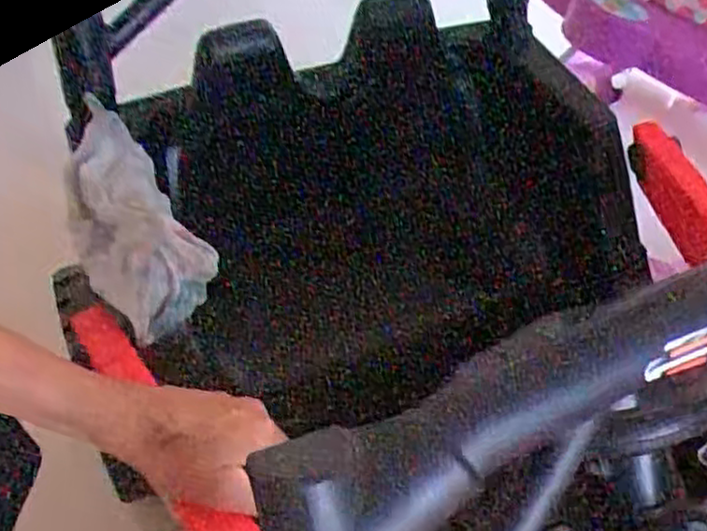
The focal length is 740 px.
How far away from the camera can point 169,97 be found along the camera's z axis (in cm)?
63.4

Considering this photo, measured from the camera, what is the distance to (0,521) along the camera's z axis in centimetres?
56.0

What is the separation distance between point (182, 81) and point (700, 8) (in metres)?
0.642

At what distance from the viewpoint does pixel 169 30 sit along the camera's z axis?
601 millimetres

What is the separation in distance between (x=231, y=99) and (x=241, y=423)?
0.278m

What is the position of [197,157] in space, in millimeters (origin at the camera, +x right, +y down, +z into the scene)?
(-137, -95, 653)

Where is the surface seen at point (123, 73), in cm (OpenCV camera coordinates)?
(-19.7, -16.5, 63.8)

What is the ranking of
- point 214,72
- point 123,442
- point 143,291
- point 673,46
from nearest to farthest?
point 123,442 < point 143,291 < point 214,72 < point 673,46

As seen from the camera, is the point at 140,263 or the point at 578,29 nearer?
the point at 140,263

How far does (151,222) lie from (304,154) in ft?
0.483

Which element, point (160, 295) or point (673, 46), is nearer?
point (160, 295)

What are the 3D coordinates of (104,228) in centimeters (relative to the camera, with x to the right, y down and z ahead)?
(-18.3, -2.7, 54.4)

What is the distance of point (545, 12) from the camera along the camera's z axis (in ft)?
2.929

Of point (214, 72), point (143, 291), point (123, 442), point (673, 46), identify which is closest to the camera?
point (123, 442)

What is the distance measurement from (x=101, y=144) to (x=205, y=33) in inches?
4.64

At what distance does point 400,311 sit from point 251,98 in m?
0.266

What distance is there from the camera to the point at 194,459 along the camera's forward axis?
427mm

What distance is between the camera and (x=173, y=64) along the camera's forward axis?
613 mm

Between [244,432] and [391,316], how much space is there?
331 mm

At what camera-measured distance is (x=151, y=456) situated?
0.421 metres

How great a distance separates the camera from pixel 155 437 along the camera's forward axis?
42.5 centimetres

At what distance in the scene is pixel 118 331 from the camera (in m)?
0.519
